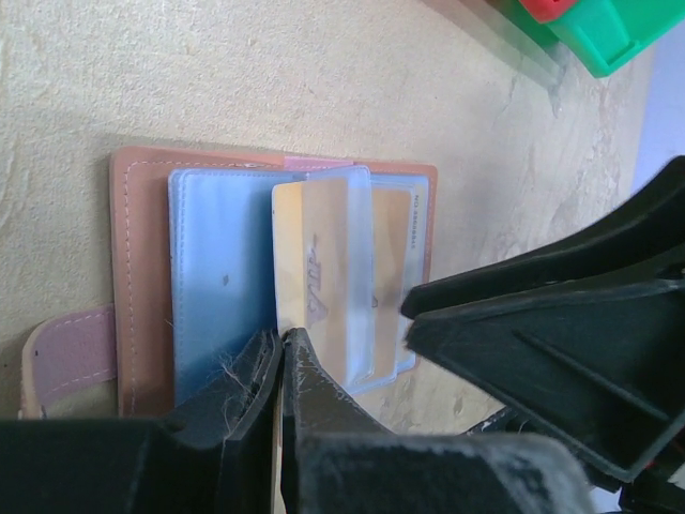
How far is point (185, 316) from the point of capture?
0.423 ft

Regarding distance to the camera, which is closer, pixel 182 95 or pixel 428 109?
pixel 182 95

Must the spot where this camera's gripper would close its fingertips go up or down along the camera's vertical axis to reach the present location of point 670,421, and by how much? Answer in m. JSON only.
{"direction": "down", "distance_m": 0.022}

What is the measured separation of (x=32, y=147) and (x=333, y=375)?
5.00 inches

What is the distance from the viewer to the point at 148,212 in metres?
0.121

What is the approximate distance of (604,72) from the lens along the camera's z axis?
1.080ft

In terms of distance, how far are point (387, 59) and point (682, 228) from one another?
128 mm

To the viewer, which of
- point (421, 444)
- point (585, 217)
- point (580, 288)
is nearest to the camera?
point (421, 444)

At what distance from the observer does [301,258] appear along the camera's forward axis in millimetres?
153

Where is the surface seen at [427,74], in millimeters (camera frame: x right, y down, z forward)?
(40, -87, 222)

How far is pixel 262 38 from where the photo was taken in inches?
5.76

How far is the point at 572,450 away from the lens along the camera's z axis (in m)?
0.151

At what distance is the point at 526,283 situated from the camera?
0.178 meters

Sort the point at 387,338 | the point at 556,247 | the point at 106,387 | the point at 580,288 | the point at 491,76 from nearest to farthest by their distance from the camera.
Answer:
the point at 106,387, the point at 580,288, the point at 556,247, the point at 387,338, the point at 491,76

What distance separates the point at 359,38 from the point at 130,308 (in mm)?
134

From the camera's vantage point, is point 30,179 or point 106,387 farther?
point 106,387

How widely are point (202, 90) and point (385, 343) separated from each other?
0.430 feet

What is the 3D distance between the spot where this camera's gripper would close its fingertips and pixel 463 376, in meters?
0.062

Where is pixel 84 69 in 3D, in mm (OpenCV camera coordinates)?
(-63, -46, 107)

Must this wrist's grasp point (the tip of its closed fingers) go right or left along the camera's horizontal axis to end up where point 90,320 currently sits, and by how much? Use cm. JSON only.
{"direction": "left", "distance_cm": 4.7}

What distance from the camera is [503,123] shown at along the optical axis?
29.5cm

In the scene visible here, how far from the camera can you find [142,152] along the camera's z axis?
4.73 inches

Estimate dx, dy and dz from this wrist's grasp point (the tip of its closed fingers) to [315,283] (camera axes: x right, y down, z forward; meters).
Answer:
(0.009, -0.017, 0.014)

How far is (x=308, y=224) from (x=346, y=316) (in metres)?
0.046

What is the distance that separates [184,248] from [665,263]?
141 millimetres

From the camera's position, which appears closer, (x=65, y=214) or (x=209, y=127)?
(x=65, y=214)

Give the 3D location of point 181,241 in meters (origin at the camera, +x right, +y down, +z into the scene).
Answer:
(-0.045, -0.004, 0.125)
